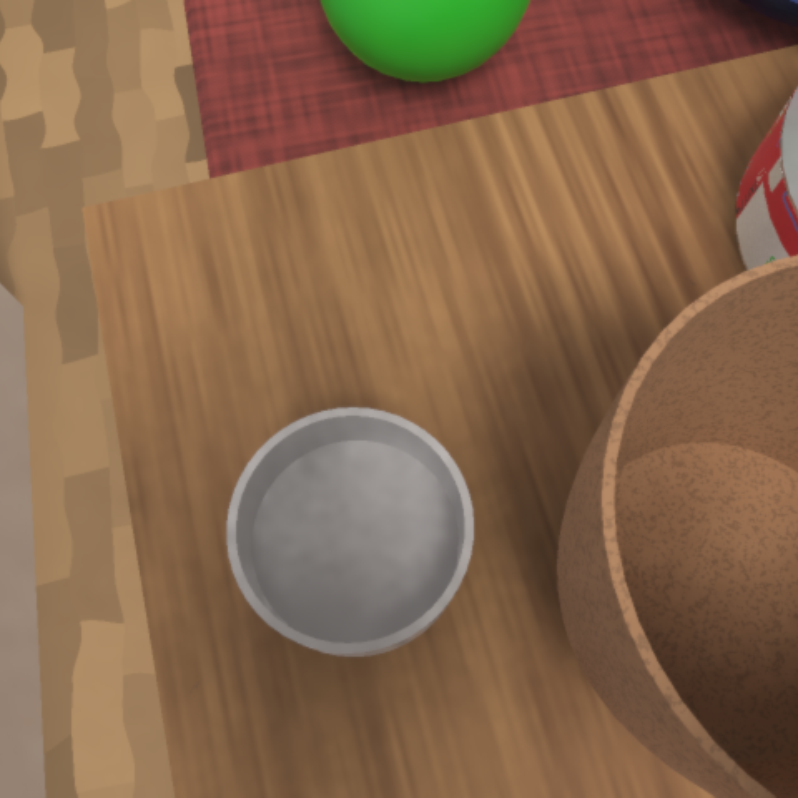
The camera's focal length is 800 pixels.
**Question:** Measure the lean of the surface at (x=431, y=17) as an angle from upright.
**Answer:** 14°

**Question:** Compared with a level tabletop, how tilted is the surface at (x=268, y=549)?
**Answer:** 0°

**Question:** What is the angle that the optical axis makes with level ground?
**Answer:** 70°

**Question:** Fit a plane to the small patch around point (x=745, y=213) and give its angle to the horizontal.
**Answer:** 90°

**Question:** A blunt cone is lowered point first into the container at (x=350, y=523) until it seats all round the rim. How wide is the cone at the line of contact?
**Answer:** 4.6cm

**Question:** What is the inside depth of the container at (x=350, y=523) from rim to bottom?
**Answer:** 1.7cm

